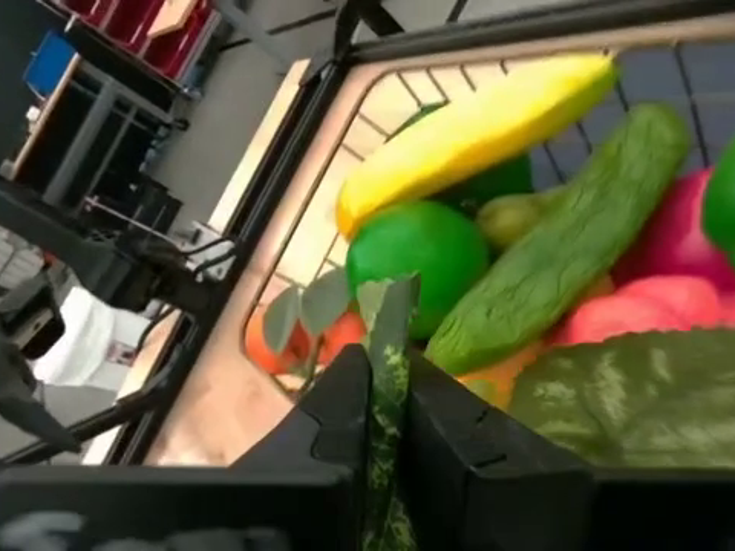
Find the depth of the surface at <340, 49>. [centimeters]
64 cm
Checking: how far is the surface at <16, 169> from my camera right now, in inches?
138 in
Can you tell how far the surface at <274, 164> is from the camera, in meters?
0.66 m
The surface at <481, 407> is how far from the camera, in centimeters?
7 cm
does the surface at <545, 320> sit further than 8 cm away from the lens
yes
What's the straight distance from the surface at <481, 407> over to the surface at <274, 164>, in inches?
25 in
